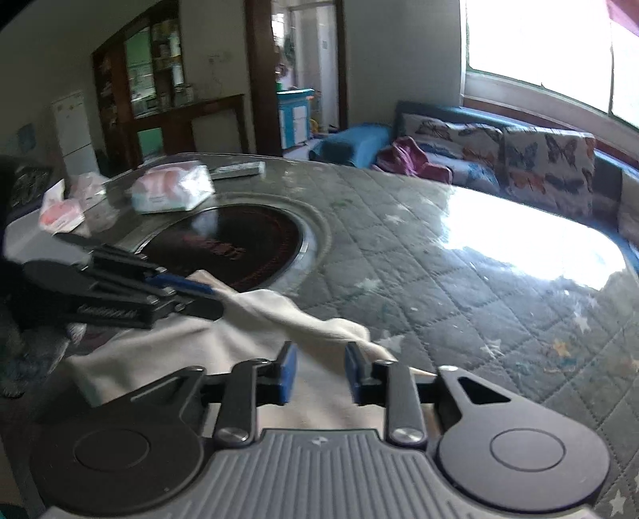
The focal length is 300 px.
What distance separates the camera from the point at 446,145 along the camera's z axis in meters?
1.454

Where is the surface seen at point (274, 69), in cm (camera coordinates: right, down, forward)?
(-36.8, -175.3, 205.3)

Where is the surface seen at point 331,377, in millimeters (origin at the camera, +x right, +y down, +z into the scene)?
(9, 66, 186)

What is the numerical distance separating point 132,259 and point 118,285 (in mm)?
55

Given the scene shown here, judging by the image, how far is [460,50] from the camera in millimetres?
1285

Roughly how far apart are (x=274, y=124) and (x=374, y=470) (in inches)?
106.23

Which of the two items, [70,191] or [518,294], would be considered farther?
[70,191]

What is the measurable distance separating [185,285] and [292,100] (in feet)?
10.297

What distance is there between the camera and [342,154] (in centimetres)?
123.2

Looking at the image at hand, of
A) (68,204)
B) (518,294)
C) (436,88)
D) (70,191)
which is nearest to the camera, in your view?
(518,294)

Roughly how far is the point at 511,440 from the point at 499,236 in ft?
1.242

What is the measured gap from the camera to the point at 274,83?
212.7cm

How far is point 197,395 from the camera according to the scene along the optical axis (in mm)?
74

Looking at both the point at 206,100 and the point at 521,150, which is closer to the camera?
the point at 521,150

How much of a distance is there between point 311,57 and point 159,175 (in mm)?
4076

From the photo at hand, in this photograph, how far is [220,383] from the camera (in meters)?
0.083

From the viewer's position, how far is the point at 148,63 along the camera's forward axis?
297.1cm

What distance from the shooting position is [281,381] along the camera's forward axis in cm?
9.4

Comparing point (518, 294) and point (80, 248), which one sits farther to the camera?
point (518, 294)

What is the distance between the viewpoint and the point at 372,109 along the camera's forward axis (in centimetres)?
176.4

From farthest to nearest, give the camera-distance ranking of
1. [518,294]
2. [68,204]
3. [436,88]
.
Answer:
1. [436,88]
2. [68,204]
3. [518,294]

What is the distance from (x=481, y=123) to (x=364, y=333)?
1.793 m

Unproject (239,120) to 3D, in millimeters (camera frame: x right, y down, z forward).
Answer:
(-670, -1320, 2213)
